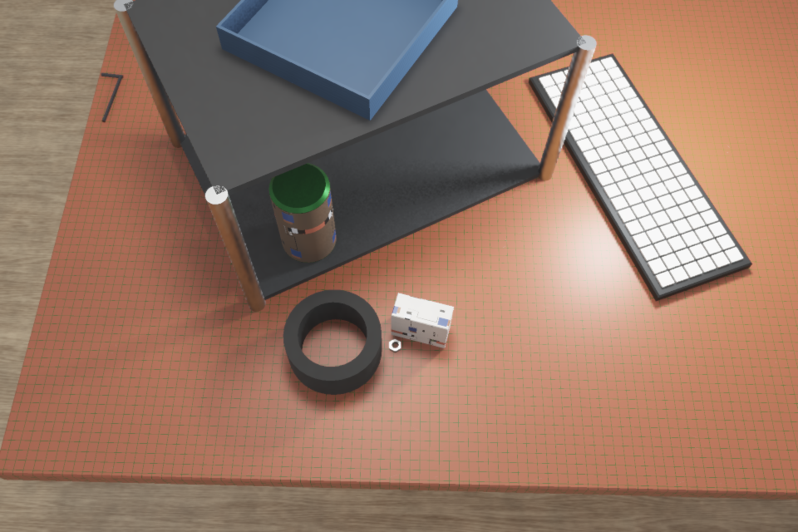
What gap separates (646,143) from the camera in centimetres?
99.4

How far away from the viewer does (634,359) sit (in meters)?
0.87

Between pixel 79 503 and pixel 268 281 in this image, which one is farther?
pixel 79 503

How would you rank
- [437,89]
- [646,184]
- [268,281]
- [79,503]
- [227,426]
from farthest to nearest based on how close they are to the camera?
[79,503], [646,184], [268,281], [227,426], [437,89]

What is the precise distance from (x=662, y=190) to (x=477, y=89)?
33.8 cm

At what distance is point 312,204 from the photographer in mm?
812

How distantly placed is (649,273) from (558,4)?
461 mm

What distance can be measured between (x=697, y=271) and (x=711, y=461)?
0.734ft

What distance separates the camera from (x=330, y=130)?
724 mm

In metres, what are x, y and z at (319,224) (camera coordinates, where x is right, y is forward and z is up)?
(-0.088, 0.846, 0.046)

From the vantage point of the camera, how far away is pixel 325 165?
3.223 feet

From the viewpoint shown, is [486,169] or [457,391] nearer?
[457,391]

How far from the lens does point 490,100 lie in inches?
40.76

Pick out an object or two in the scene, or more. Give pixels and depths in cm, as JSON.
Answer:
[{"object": "keyboard", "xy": [642, 182], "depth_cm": 96.6}, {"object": "hex key", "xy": [114, 93], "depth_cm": 103.8}]

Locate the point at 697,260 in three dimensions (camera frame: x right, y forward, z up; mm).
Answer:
(360, 918, 7)

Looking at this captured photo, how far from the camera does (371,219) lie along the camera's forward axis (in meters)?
0.95

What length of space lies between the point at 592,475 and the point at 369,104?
1.488 feet

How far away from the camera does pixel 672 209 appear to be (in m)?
0.95
